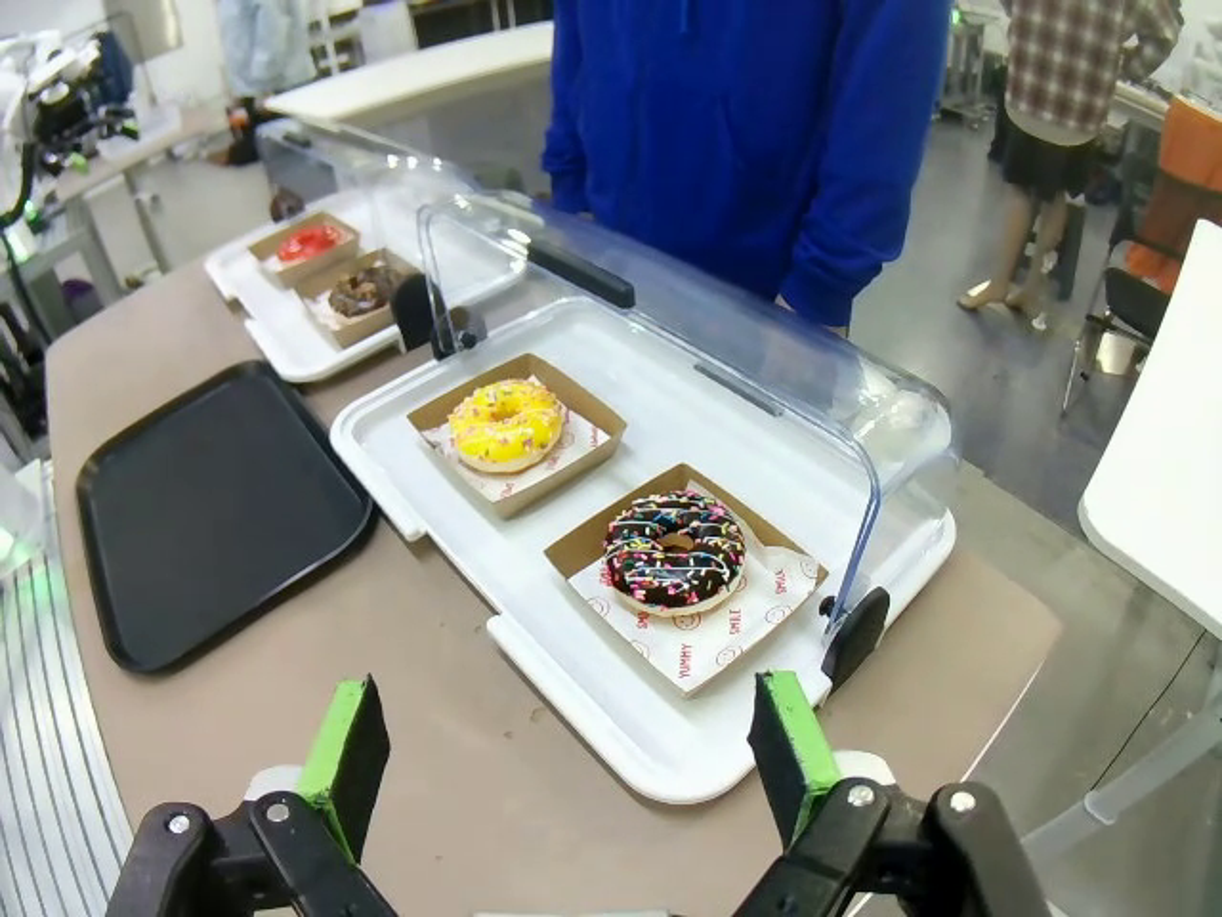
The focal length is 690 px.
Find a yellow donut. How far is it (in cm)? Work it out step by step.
Location: (506, 425)
Edge pixels: (453, 440), (562, 413)
Size in pixels = √((562 - 453)² + (440 - 413)²) = 112 px
Actual size ≈ 9.0 cm
Depth = focal length · actual size / size in pixels = 690 · 9.0 / 112 = 55.4 cm
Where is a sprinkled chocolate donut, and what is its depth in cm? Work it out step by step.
Location: (673, 549)
Edge pixels: (604, 554), (743, 554)
Size in pixels = 743 - 604 = 139 px
Actual size ≈ 9.0 cm
Depth = focal length · actual size / size in pixels = 690 · 9.0 / 139 = 44.7 cm
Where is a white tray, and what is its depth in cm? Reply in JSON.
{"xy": [676, 749], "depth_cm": 38.2}
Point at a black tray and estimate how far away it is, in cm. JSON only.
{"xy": [218, 505], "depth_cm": 54.9}
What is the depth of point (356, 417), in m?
0.584
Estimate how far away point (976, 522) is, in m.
1.579
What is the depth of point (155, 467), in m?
0.594
